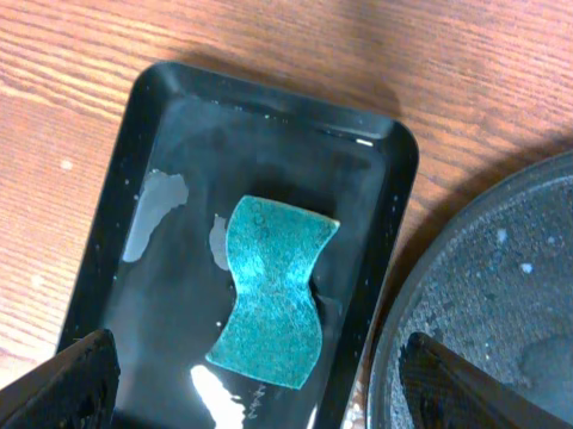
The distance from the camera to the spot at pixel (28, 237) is 281 millimetres.
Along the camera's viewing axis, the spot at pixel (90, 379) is 80 millimetres out.
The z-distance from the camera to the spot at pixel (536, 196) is 273 millimetres.
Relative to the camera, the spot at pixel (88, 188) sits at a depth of 282 millimetres.
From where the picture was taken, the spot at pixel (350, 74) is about 285 millimetres away.
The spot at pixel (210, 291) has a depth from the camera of 278 millimetres.
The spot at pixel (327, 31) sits 286 millimetres from the camera.
